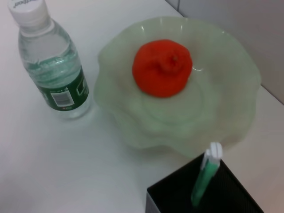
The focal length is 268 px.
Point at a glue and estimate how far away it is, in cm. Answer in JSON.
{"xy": [205, 175], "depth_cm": 23.9}
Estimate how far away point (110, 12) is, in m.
0.49
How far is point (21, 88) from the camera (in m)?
0.41
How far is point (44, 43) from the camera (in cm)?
26.7
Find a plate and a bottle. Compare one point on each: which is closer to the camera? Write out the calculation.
Plate: at (231, 66), depth ≈ 37.7 cm
Bottle: at (53, 71), depth ≈ 28.9 cm
Comparison: 28.9 < 37.7
Closer: bottle
